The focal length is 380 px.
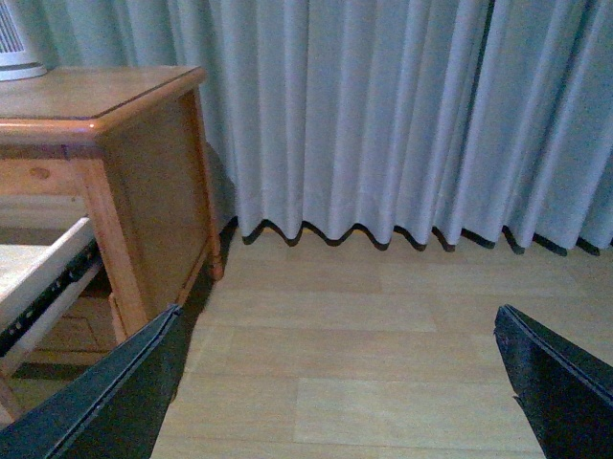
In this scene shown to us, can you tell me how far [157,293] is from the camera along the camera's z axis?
56.2 cm

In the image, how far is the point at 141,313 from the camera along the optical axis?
1.679ft

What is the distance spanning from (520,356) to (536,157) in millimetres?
1096

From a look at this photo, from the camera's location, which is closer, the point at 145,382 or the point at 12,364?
the point at 145,382

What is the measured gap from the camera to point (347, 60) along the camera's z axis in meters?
0.846

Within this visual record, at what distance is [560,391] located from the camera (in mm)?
78

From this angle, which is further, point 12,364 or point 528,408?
point 12,364

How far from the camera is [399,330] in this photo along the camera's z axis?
0.831 meters

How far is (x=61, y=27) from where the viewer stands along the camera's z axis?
828 millimetres

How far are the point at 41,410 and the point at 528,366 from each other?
99 millimetres

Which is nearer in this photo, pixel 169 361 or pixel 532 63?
pixel 169 361

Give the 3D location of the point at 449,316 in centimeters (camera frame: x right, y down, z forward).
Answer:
(33.1, 19.1, 88.2)

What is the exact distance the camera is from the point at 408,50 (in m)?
0.821

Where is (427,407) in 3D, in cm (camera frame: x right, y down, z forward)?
(21.4, 30.9, 67.1)

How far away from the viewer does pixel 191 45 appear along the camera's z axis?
80.9cm

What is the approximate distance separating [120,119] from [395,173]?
2.291ft

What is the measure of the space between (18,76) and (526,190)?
119.4 cm
